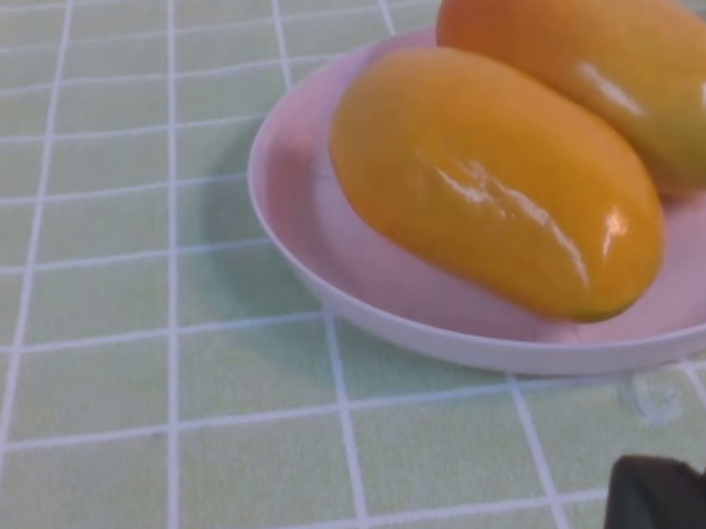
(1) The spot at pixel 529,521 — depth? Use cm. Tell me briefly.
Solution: Depth: 25.9 cm.
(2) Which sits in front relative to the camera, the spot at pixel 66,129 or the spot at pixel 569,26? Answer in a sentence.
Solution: The closer one is the spot at pixel 569,26.
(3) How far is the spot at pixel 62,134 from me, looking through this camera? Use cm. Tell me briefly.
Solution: Roughly 41.5 cm from the viewpoint.
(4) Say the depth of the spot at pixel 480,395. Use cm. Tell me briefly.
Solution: Approximately 29.3 cm.
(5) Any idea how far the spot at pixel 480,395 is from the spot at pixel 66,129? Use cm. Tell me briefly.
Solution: About 21.6 cm, straight-line.
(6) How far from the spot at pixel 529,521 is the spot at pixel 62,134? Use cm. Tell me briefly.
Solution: Somewhere around 25.2 cm.
